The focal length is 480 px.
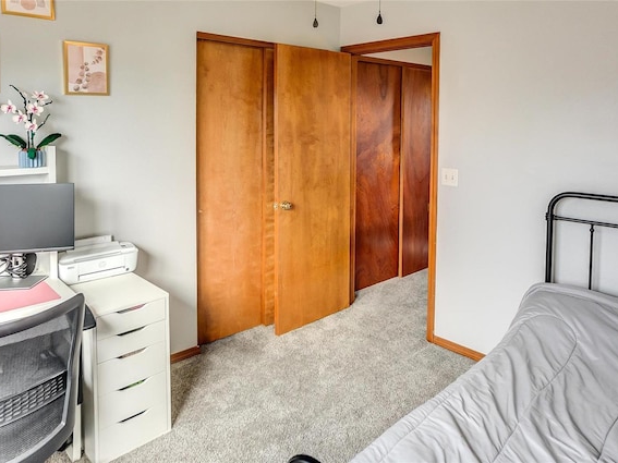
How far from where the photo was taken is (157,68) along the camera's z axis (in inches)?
103

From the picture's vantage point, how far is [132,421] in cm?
209

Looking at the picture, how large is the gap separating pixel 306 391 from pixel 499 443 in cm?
142

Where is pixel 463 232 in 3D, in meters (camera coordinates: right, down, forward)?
(0.95, 0.01, 2.98)

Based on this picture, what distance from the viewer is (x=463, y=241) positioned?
299cm

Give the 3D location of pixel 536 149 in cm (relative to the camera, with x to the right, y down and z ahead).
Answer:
(121, -44, 258)

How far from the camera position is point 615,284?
236cm

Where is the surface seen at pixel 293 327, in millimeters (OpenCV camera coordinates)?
(-108, 674, 3380)

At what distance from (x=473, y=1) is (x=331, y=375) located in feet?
7.53

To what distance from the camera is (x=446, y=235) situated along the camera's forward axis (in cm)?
307

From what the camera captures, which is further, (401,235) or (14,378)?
(401,235)

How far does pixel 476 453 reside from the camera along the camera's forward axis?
1245mm

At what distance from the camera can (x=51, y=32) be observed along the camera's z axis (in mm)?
2228

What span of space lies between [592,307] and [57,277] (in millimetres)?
2370

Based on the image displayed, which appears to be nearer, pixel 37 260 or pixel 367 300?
pixel 37 260

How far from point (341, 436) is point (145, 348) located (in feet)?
3.21

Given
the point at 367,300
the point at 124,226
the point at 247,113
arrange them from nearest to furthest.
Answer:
1. the point at 124,226
2. the point at 247,113
3. the point at 367,300

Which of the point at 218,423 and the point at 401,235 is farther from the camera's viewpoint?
the point at 401,235

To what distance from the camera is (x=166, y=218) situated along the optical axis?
2.77 m

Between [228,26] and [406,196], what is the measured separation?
2.39 metres

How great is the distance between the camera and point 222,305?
3212mm

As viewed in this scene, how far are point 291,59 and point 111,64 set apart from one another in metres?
1.16

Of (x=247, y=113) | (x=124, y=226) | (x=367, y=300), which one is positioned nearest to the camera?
(x=124, y=226)
